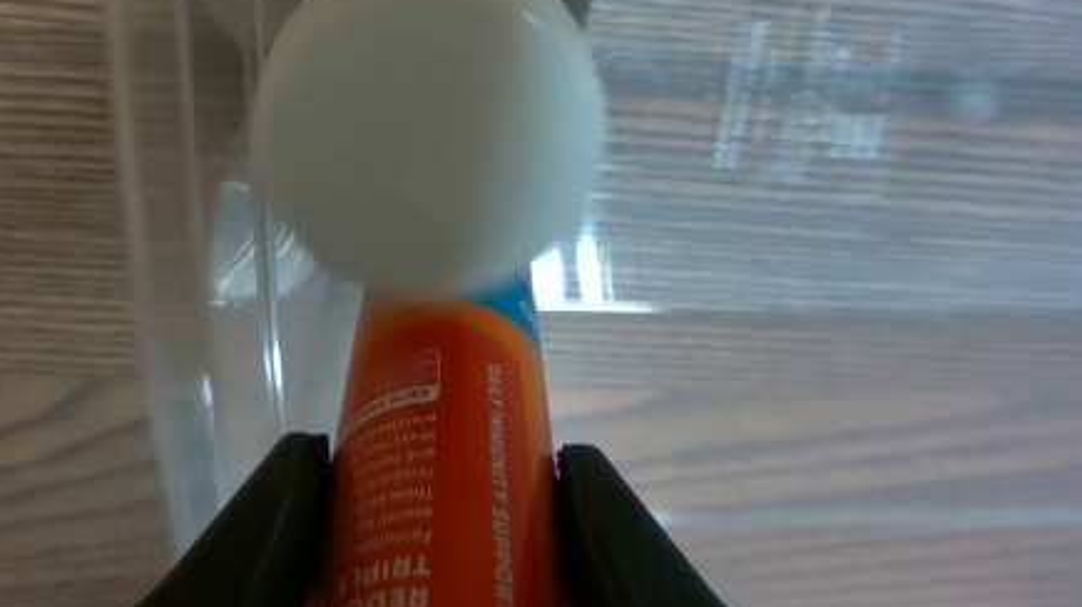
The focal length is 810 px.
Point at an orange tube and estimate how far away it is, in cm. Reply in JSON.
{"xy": [441, 536], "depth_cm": 7.3}
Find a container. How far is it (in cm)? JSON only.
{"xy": [884, 289], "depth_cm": 20.6}
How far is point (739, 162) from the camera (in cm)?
19.1
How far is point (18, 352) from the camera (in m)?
0.204
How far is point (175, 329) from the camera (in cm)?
20.3
